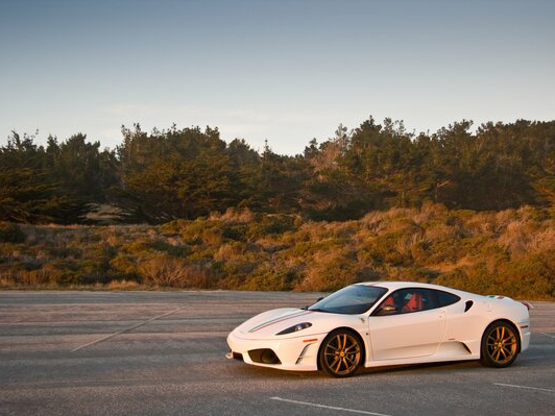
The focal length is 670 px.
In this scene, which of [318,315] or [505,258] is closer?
[318,315]

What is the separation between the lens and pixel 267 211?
58.4m

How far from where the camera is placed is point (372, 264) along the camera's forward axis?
32.1 meters

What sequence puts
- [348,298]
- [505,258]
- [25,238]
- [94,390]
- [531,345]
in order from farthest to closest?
[25,238] > [505,258] > [531,345] > [348,298] > [94,390]

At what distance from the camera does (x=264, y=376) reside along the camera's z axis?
350 inches

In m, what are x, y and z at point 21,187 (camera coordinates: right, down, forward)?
(-18.58, -1.51, 49.17)

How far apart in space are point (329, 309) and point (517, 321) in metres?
2.95

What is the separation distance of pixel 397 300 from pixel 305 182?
5547 centimetres

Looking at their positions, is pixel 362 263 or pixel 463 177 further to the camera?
pixel 463 177

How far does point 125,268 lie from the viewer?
96.1ft

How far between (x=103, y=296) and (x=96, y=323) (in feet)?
19.6

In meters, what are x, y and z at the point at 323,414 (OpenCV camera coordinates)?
(0.49, 2.17, 7.04)

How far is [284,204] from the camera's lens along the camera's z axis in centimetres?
6687

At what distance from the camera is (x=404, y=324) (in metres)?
9.25

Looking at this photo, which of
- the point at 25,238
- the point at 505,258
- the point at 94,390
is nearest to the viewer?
the point at 94,390

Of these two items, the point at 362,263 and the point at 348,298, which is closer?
the point at 348,298

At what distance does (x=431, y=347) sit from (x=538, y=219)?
38379 mm

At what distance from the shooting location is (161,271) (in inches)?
1091

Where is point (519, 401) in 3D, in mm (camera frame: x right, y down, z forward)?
(2843, 2284, 7858)

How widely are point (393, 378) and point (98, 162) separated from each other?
7115 centimetres

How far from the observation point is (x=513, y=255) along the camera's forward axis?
2858 cm

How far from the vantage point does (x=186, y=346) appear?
11.3 metres

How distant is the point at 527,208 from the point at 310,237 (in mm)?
18905
